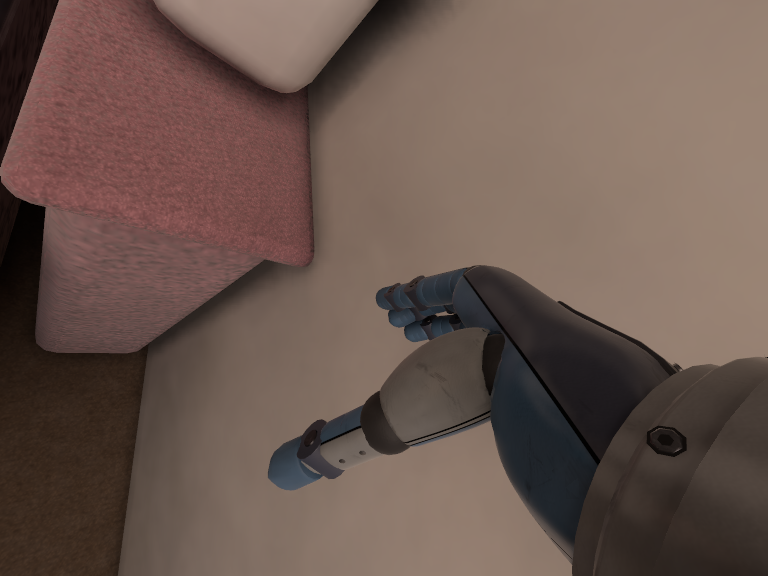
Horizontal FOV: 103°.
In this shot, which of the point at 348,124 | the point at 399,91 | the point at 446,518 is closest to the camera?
the point at 446,518

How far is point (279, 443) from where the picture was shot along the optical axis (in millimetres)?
410

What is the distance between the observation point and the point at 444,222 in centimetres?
28.5

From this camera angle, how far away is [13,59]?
0.52m

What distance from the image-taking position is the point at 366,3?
342 mm

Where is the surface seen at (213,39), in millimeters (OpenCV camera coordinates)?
(-195, -284, 349)

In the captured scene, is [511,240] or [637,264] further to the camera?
[511,240]

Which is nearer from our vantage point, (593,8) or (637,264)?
(637,264)

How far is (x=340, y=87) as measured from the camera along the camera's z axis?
17.79 inches

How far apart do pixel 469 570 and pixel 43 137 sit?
47.1 cm

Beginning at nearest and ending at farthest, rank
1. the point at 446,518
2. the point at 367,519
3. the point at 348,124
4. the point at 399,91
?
1. the point at 446,518
2. the point at 367,519
3. the point at 399,91
4. the point at 348,124

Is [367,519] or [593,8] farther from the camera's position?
[367,519]

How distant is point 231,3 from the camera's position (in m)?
0.32

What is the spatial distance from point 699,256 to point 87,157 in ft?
1.48

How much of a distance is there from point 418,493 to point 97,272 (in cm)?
49.2

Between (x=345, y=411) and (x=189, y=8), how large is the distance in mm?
457

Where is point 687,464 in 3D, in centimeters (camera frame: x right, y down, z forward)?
(3.7, 2.1, 3.7)

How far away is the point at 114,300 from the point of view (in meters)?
0.52

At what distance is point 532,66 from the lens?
0.821 ft

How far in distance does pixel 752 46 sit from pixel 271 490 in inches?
22.94

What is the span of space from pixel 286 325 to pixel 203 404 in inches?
13.04

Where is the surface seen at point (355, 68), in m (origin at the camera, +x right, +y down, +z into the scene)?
(-0.040, -0.312, 0.432)

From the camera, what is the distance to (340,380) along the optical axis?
1.139ft
